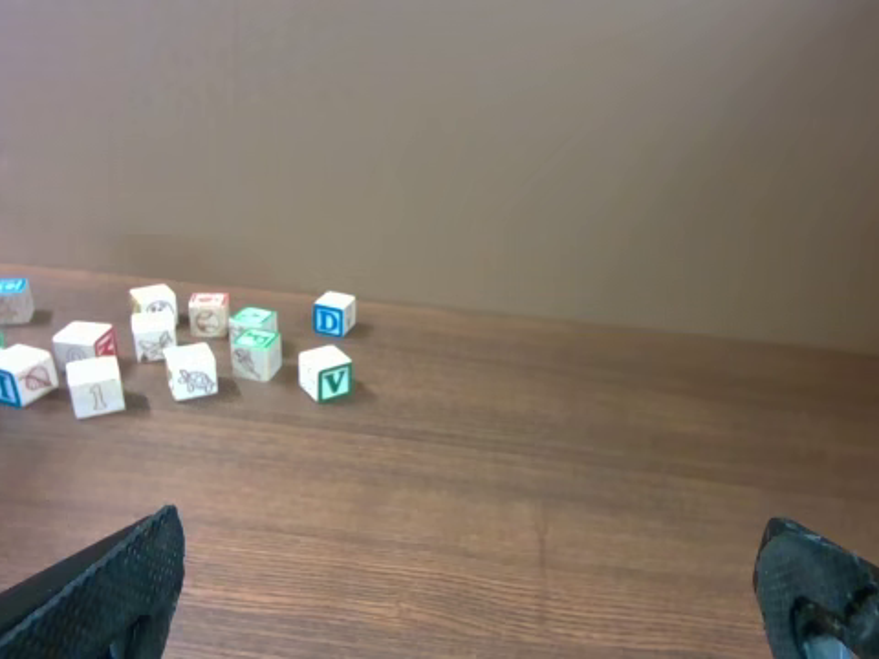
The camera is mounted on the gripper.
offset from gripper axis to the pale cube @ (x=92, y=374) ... left by 25.7 centimeters, down by 12.3 centimeters
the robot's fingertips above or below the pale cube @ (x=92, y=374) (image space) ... below
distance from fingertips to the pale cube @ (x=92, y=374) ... 39.6 centimeters
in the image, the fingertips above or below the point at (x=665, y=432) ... below
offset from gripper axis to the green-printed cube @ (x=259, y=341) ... left by 16.5 centimeters, down by 12.8 centimeters
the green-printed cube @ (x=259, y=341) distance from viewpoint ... 45.5 centimeters
